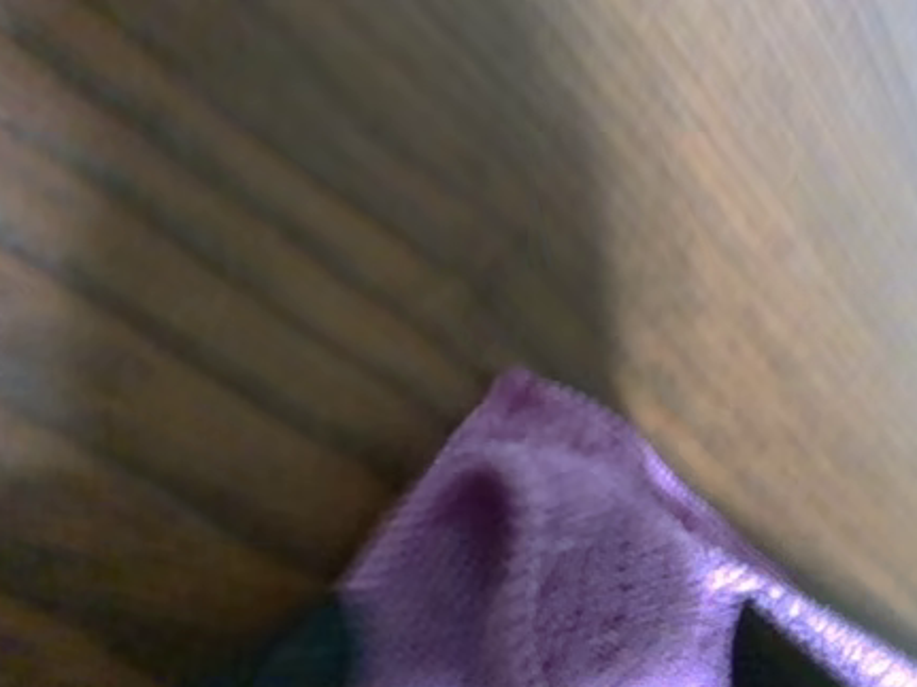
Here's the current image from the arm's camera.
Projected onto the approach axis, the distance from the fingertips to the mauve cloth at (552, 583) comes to 1.3 cm.
